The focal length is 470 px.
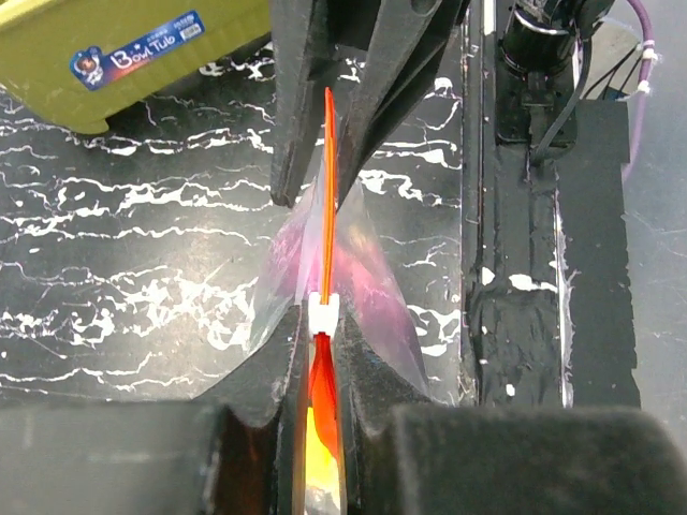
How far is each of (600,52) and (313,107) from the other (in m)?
0.411

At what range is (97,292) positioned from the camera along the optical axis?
42.4cm

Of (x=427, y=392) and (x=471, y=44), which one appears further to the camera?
(x=471, y=44)

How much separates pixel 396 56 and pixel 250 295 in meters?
0.300

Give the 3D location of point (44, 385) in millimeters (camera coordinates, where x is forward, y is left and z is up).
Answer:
(402, 268, -115)

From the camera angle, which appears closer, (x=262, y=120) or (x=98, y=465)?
(x=98, y=465)

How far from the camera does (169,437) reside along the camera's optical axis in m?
0.034

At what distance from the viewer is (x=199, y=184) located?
449 mm

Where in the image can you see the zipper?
(326, 236)

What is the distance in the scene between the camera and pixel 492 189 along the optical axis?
420mm

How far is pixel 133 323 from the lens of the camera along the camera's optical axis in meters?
0.412

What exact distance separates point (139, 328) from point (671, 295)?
0.449 meters

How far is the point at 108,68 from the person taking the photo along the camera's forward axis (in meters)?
0.403

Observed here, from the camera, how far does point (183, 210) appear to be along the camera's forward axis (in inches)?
17.38

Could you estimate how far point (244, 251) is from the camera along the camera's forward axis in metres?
0.423

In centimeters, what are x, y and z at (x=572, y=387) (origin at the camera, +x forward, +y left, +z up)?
(36.0, -17.6, -10.1)

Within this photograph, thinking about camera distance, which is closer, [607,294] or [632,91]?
[607,294]

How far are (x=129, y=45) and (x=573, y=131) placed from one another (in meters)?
0.399
